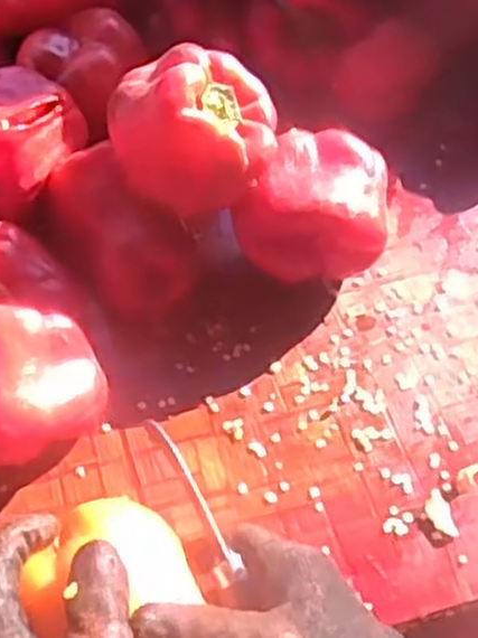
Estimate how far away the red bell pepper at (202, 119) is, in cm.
47.5
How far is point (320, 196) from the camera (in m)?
0.471
